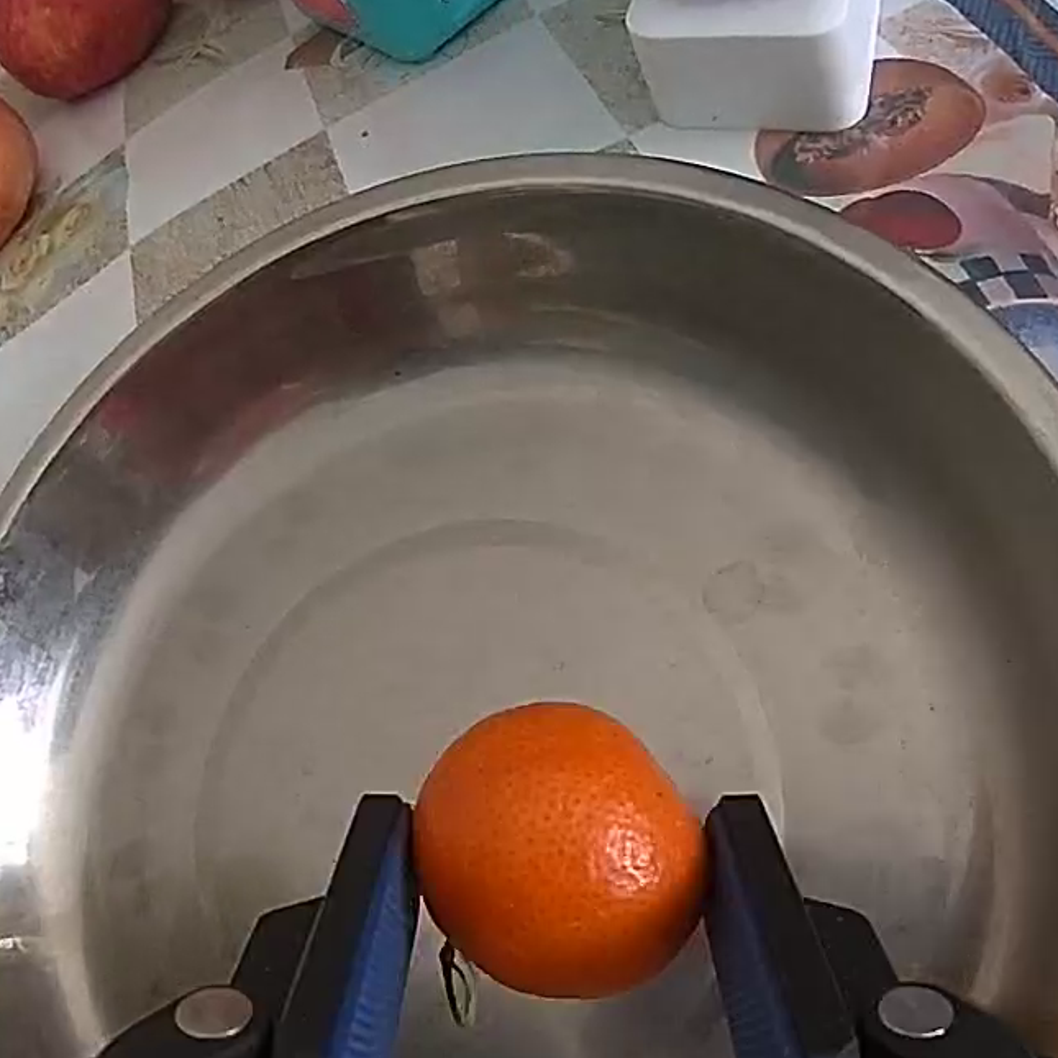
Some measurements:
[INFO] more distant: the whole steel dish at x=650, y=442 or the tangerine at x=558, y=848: The whole steel dish
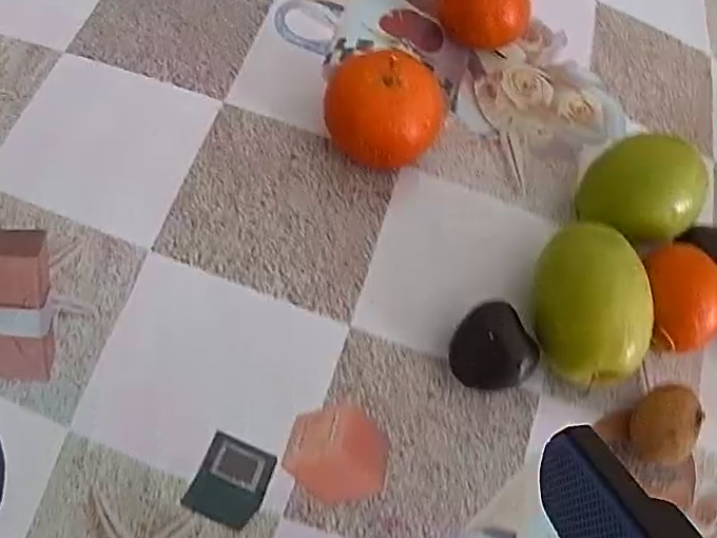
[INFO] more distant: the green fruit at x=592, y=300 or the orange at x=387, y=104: The orange
